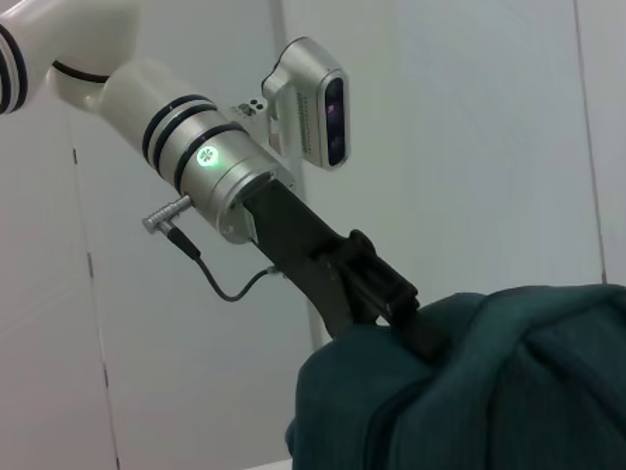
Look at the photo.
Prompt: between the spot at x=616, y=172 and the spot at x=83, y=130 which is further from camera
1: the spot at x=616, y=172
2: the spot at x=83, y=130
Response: 2

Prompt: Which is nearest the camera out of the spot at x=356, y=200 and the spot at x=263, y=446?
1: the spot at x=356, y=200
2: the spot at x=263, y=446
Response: 1

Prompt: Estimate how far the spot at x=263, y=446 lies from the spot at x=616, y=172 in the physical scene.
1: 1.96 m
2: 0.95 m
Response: 2

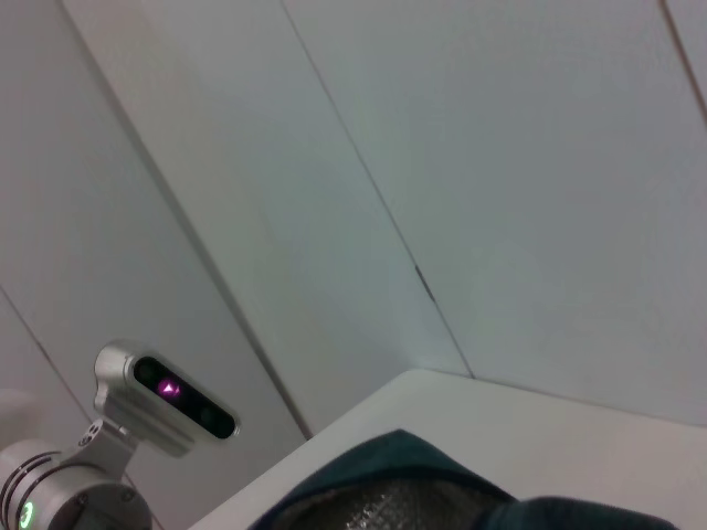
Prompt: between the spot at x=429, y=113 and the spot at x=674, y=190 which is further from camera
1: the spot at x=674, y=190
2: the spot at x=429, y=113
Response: 2

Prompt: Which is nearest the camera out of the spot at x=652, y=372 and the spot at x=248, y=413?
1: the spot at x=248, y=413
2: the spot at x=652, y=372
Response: 2

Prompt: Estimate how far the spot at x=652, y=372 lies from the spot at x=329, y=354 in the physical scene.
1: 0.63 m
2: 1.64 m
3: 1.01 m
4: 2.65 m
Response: 1

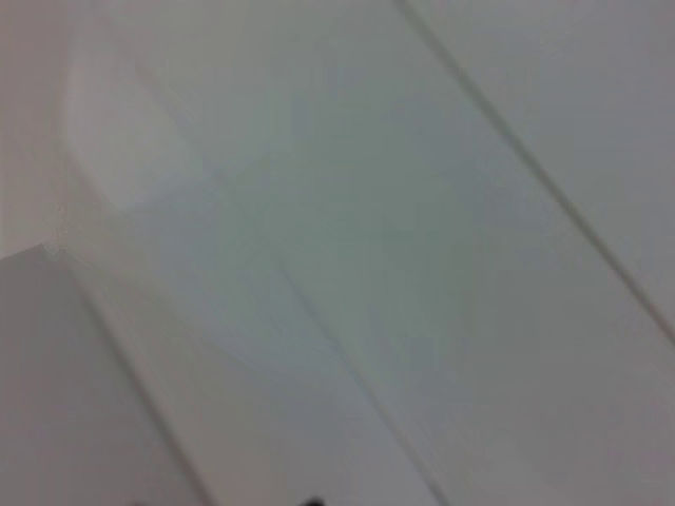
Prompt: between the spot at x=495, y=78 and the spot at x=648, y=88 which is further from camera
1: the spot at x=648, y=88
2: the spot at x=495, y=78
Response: 2

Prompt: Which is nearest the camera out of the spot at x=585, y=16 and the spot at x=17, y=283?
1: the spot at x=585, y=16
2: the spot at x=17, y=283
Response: 1

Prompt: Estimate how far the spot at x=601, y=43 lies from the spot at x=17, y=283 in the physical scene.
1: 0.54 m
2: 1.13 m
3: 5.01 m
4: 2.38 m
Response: 2

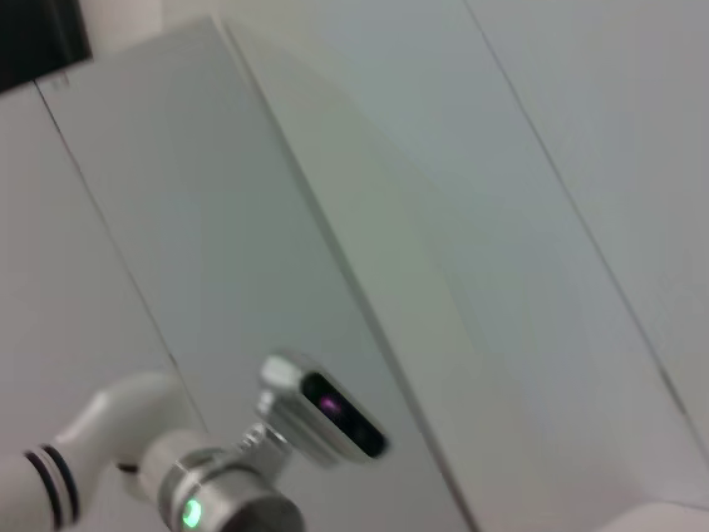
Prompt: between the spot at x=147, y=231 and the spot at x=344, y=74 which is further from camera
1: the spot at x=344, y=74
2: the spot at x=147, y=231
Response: 2

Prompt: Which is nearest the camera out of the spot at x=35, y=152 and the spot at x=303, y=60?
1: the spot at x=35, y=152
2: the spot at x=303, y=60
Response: 2

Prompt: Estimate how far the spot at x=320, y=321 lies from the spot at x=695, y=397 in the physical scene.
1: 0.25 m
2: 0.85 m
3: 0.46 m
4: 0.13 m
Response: 2

